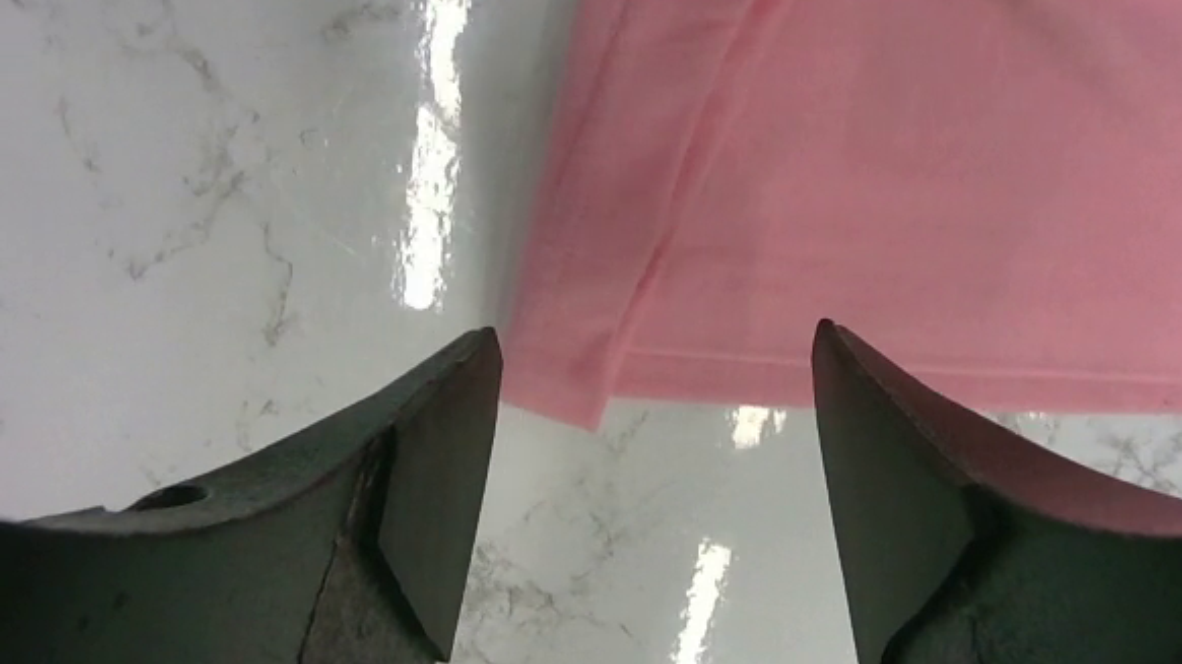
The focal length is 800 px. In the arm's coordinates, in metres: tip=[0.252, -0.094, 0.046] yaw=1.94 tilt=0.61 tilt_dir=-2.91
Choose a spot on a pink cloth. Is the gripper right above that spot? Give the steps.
Pink cloth: at (937, 57)
Going straight down, the gripper lands at: (640, 290)
Gap right in the picture: about 0.064 m
Gap up in the picture: about 0.051 m
Picture right, in the arm's axes = (cos(yaw), sin(yaw)) = (cos(1.94), sin(1.94)) = (-0.361, 0.933)
Picture up, in the arm's axes = (-sin(yaw), cos(yaw)) = (-0.933, -0.361)
Move = gap right * picture right + gap up * picture up = 0.064 * (-0.361, 0.933) + 0.051 * (-0.933, -0.361) = (-0.071, 0.041) m
Goal = tip + move = (0.252, -0.094) + (-0.071, 0.041) = (0.181, -0.053) m
Distance to move = sqrt((-0.071)^2 + 0.041^2) = 0.082 m
Lined up (within 0.02 m)? 0.082 >= 0.02, so no
